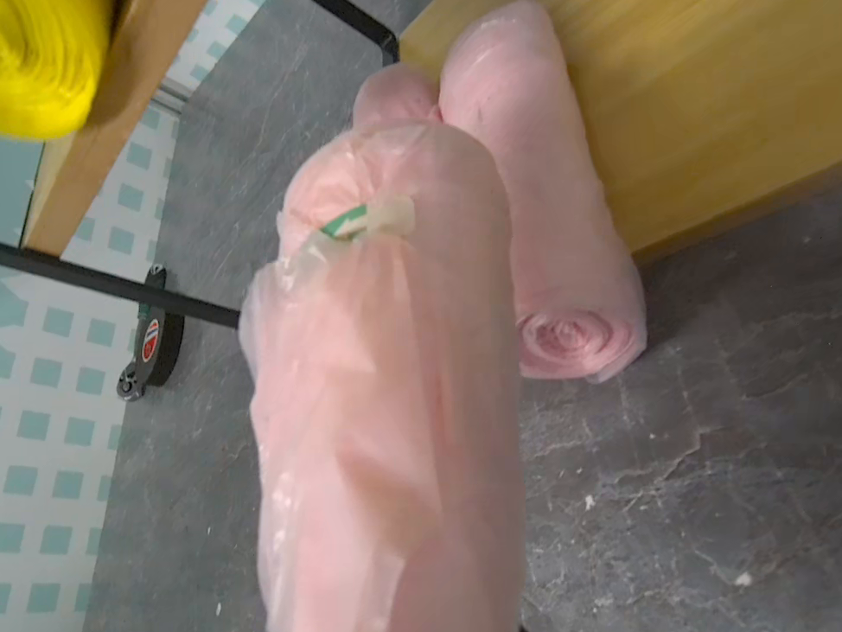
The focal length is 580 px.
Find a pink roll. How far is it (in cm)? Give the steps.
Position in the image: (508, 94)
Opposite edges: (485, 16), (598, 380)
Span in pixels = √((598 - 485)² + (380 - 16)²) = 381 px
Actual span ≈ 14.0 cm
Distance = focal length · actual span / span in pixels = 580 · 14.0 / 381 = 21.3 cm
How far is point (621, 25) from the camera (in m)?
0.235
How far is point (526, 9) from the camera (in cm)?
23.2
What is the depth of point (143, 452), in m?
0.616
